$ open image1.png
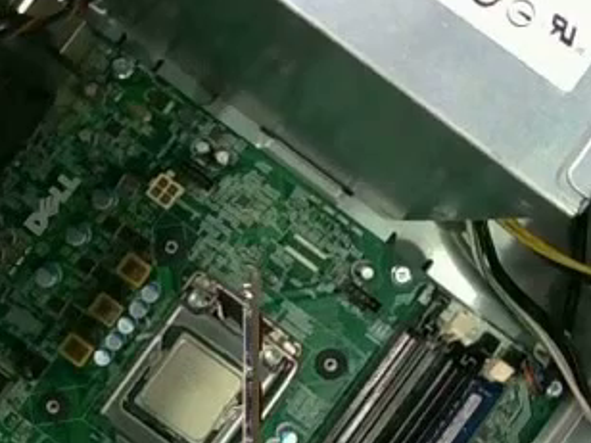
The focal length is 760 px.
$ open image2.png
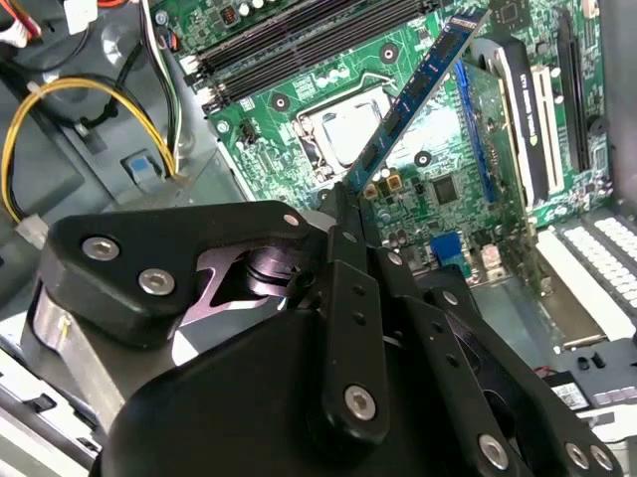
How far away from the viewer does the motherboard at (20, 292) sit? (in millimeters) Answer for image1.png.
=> 278
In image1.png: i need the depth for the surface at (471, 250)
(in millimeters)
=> 307
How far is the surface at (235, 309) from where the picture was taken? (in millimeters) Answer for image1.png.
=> 285
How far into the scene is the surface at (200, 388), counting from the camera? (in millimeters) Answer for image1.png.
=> 281
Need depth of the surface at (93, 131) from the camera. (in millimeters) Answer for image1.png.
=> 278
